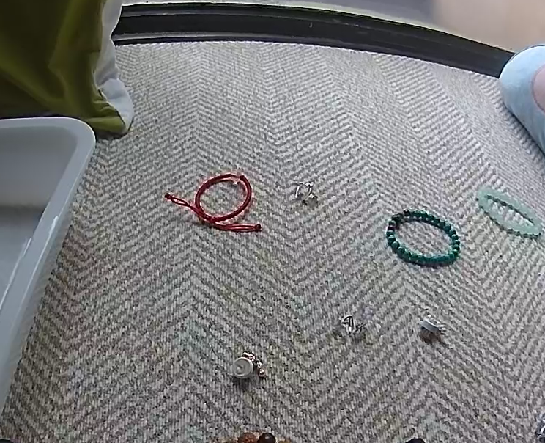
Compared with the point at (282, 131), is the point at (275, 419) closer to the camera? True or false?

True

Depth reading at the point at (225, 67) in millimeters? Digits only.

515

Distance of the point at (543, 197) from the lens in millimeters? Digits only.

426

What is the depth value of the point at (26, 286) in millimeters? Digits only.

205

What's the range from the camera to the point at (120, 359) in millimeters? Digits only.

255

